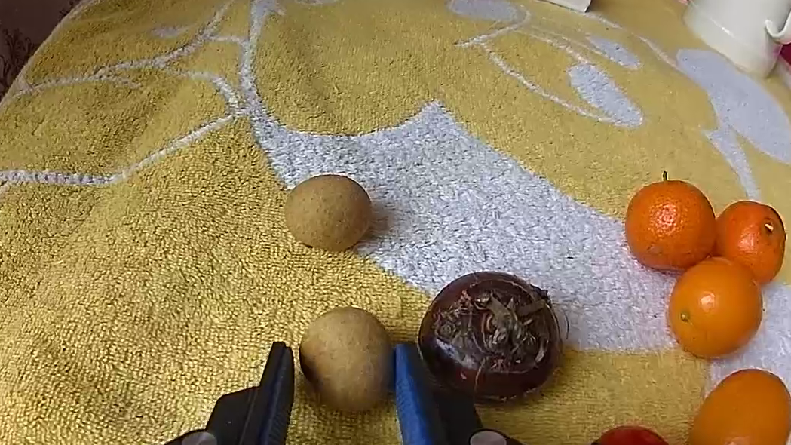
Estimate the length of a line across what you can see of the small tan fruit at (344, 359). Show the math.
True size: about 2.8 cm
Edges: (343, 308), (347, 412)
Size in pixels = sqrt((347 - 343)^2 + (412 - 308)^2) = 104 px
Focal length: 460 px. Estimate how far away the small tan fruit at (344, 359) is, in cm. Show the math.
Distance from the camera = focal length * true size / size in pixels = 460 * 2.8 / 104 = 12.4 cm
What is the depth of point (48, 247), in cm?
15.4
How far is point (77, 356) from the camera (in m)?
0.123
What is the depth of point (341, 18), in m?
0.264
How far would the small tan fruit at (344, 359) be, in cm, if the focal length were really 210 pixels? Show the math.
Distance from the camera = focal length * true size / size in pixels = 210 * 2.8 / 104 = 5.7 cm
